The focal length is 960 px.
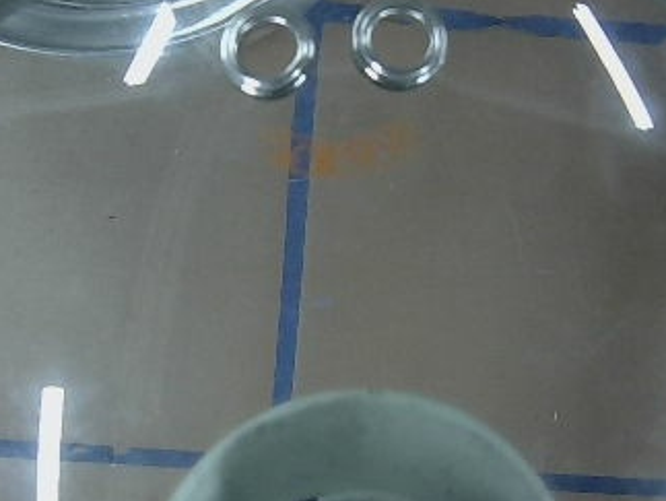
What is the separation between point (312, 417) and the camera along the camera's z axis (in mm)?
159

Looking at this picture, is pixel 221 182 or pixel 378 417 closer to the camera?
pixel 378 417

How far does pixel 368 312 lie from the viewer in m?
0.499

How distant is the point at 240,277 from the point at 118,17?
0.616 feet

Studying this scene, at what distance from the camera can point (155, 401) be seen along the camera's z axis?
492mm

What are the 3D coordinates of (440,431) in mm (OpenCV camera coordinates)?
(18, 30, 159)

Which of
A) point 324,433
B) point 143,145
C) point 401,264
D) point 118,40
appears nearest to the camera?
point 324,433

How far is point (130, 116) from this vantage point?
0.455 m

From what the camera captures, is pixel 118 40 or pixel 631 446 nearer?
pixel 118 40

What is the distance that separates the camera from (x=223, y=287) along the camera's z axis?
1.610 ft

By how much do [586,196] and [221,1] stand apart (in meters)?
0.231

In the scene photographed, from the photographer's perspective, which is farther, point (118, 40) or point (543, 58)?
point (543, 58)

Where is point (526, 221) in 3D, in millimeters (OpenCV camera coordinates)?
(98, -15, 493)

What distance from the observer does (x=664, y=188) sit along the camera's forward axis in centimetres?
49.5

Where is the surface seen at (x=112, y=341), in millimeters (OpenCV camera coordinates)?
(-112, 46, 484)

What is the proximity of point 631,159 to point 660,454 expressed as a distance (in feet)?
0.530

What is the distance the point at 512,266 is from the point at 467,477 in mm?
349

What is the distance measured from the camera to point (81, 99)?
0.450 m

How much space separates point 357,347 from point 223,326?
7.1 centimetres

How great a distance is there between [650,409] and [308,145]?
0.759 feet

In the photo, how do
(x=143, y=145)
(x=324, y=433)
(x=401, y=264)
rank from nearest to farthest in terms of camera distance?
(x=324, y=433) → (x=143, y=145) → (x=401, y=264)

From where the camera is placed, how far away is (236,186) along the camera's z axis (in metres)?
0.478

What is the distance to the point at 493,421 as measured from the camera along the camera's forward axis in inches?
20.28
